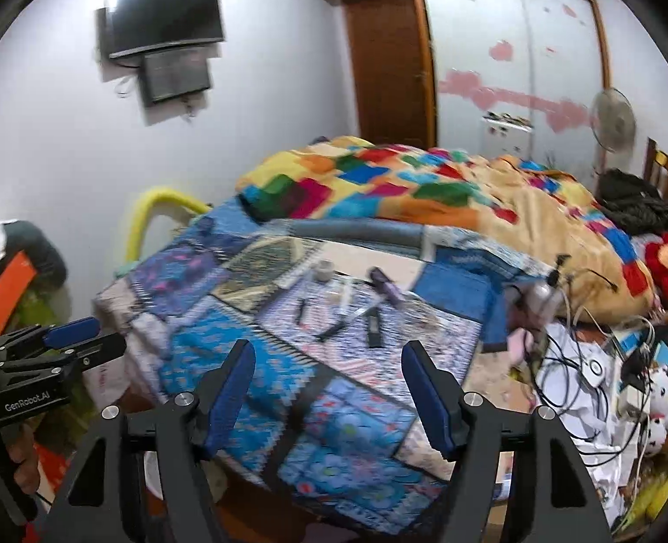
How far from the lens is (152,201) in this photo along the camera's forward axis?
1.034 meters

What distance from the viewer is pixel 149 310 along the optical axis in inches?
16.83

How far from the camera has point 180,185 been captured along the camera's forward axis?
1.197 metres

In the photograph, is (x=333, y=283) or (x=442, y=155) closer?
(x=333, y=283)

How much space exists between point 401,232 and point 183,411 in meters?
0.545

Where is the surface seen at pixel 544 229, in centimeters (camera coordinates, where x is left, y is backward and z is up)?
(-48.4, -47.6, 9.9)

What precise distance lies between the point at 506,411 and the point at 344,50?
3090mm

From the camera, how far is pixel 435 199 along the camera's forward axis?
1.855 feet

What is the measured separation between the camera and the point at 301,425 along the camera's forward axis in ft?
0.968

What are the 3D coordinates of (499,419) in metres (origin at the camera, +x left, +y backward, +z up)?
(-0.051, -0.061, -0.044)

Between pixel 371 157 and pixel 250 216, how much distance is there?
0.500 meters

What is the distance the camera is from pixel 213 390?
76 millimetres

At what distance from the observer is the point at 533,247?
1.489 feet

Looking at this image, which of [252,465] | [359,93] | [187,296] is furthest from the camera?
[359,93]

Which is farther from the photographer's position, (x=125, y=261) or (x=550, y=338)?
(x=125, y=261)

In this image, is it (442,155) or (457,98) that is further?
(457,98)

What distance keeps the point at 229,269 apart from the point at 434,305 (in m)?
0.410

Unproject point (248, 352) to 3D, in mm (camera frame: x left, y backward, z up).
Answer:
(35, -105, -33)

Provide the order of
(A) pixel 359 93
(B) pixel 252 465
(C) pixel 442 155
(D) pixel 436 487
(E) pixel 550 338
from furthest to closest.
1. (A) pixel 359 93
2. (C) pixel 442 155
3. (E) pixel 550 338
4. (B) pixel 252 465
5. (D) pixel 436 487

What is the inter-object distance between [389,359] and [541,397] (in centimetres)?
27.1

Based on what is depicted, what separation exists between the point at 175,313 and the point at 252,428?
0.861ft

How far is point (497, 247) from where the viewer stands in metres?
0.460

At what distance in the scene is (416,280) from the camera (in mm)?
441
